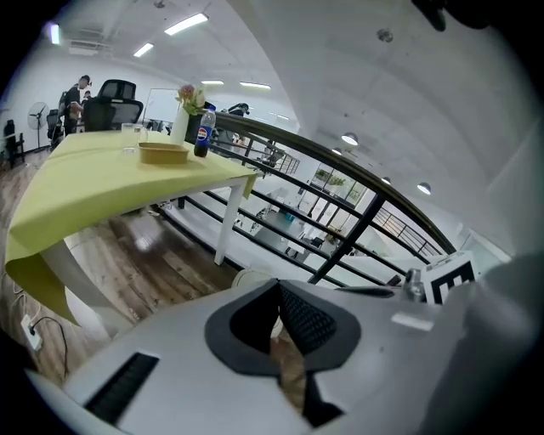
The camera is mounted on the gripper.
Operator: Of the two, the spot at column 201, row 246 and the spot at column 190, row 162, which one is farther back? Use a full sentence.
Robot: Of the spot at column 201, row 246 and the spot at column 190, row 162, the camera is farther from the spot at column 201, row 246.
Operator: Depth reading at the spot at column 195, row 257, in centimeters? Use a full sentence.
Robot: The depth of the spot at column 195, row 257 is 89.3 centimeters.
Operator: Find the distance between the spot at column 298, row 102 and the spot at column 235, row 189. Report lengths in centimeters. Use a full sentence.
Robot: Measured in 3D, the distance from the spot at column 298, row 102 to the spot at column 235, row 189 is 332.4 centimeters.
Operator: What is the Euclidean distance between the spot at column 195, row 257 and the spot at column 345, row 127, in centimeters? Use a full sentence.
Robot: Taking depth into account, the spot at column 195, row 257 and the spot at column 345, row 127 are 550.5 centimeters apart.
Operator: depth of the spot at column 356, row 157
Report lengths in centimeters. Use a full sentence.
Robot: The camera sees the spot at column 356, row 157 at a depth of 497.7 centimeters.
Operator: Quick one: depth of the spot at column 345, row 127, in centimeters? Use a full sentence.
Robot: The z-distance from the camera to the spot at column 345, row 127 is 369.6 centimeters.
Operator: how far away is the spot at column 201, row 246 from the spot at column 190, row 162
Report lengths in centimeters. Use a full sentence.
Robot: Going straight from the spot at column 190, row 162 to the spot at column 201, row 246 covers 81.1 centimeters.
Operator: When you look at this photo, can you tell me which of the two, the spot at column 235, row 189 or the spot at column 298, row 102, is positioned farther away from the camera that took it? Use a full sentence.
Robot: When the spot at column 235, row 189 and the spot at column 298, row 102 are compared by camera distance, the farther is the spot at column 298, row 102.
